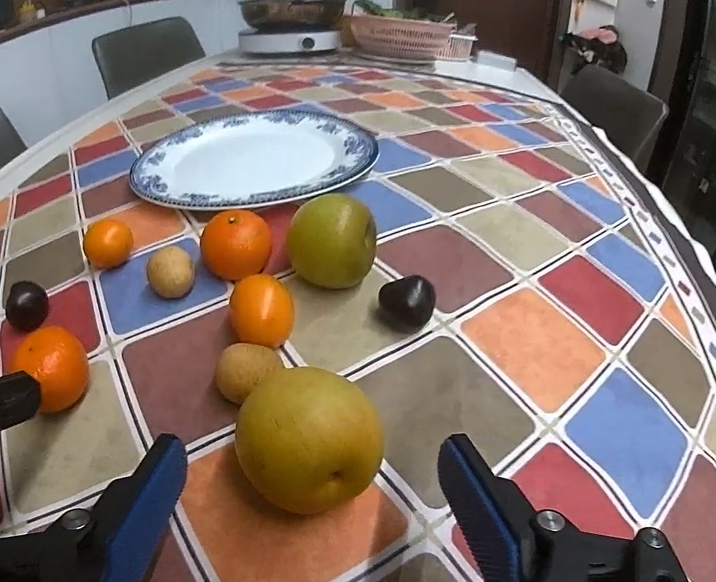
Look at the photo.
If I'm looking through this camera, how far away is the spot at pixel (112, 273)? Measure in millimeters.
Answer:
217
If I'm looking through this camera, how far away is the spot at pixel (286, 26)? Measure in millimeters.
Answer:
745
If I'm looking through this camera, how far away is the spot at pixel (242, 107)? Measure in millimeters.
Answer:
471
